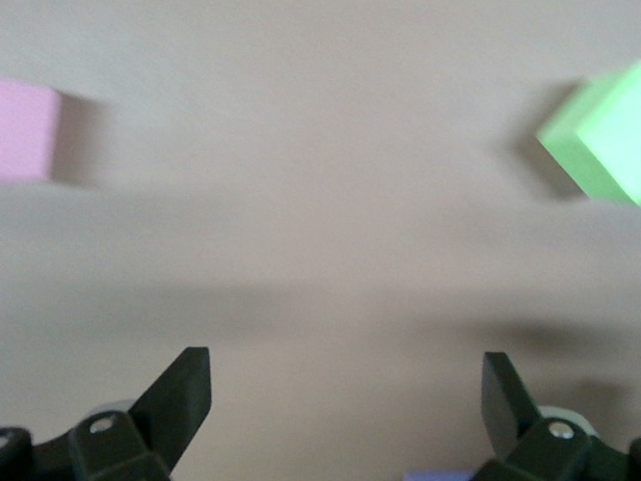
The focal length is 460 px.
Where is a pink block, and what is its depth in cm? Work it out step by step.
Position in the image: (23, 108)
Edges: (26, 84), (26, 180)
Apparent size = 180 − 84 = 96 px
Actual size ≈ 6.0 cm
Depth = focal length × actual size / apparent size = 460 × 6.0 / 96 = 28.8 cm
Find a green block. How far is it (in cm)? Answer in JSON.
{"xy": [623, 137], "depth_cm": 26.7}
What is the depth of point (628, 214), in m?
0.339
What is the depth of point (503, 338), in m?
0.342
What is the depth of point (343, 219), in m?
0.325
